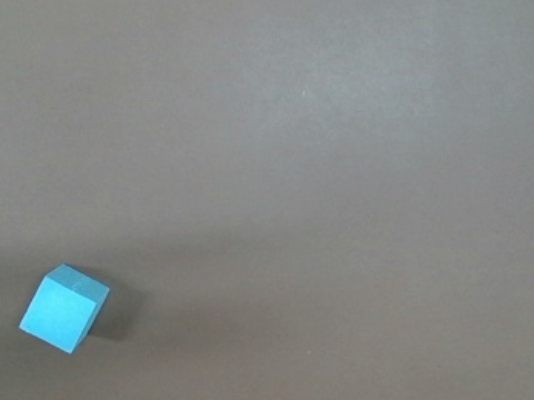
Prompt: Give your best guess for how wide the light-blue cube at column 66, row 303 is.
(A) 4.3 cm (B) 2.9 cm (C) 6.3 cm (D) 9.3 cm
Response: C

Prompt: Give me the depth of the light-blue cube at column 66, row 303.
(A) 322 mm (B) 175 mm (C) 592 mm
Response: C

